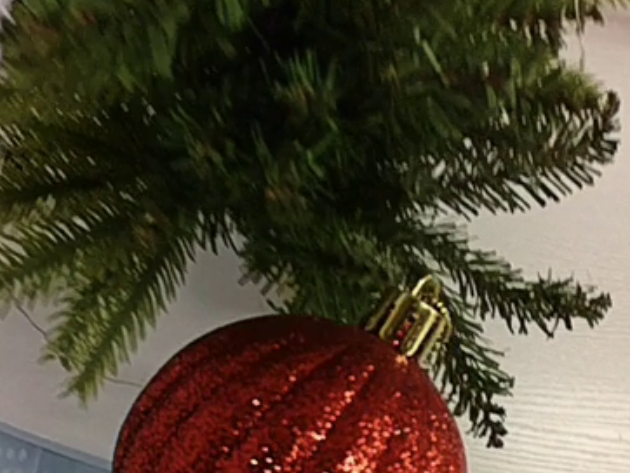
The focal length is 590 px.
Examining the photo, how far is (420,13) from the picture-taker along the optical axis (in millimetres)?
136

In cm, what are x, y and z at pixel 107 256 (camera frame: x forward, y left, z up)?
(15.8, 5.8, -0.6)

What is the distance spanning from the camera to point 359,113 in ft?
0.458

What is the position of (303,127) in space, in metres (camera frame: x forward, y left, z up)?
(0.125, 0.002, 0.023)

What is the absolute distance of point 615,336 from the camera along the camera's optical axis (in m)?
0.405

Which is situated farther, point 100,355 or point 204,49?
point 100,355

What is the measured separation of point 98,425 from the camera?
40.8 centimetres

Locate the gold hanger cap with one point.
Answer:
(413, 319)

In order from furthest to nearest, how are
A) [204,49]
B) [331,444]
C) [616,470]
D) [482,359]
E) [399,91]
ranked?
[616,470] → [482,359] → [399,91] → [204,49] → [331,444]

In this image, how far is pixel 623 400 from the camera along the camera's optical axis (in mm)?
386

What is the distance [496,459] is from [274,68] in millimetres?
346

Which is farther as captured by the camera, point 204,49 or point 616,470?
point 616,470

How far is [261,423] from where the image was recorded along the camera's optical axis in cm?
7.4

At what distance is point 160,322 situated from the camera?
0.435m

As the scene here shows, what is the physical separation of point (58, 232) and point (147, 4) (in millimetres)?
79

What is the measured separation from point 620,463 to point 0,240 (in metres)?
0.413

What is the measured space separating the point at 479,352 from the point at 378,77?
141 mm

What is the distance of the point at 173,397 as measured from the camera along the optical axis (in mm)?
81
